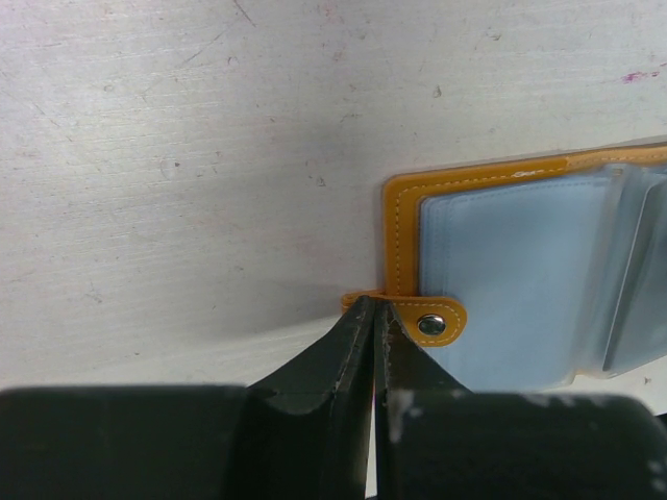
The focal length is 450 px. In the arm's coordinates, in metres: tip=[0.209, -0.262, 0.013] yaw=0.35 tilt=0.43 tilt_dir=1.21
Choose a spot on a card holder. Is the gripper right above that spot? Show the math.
Card holder: at (532, 244)
Going straight down, the gripper lands at: (371, 297)
Error right in the image ≈ 0.053 m
Error up in the image ≈ 0.018 m
Image right, in the arm's axes = (cos(yaw), sin(yaw)) = (cos(0.35), sin(0.35)) = (0.939, 0.343)
Image up, in the arm's axes = (-sin(yaw), cos(yaw)) = (-0.343, 0.939)
Move = error right * image right + error up * image up = 0.053 * (0.939, 0.343) + 0.018 * (-0.343, 0.939) = (0.044, 0.035) m
Goal = tip + move = (0.209, -0.262) + (0.044, 0.035) = (0.253, -0.227) m
Length of the move = sqrt(0.044^2 + 0.035^2) = 0.056 m
Lined up (within 0.02 m)? 0.056 >= 0.02, so no
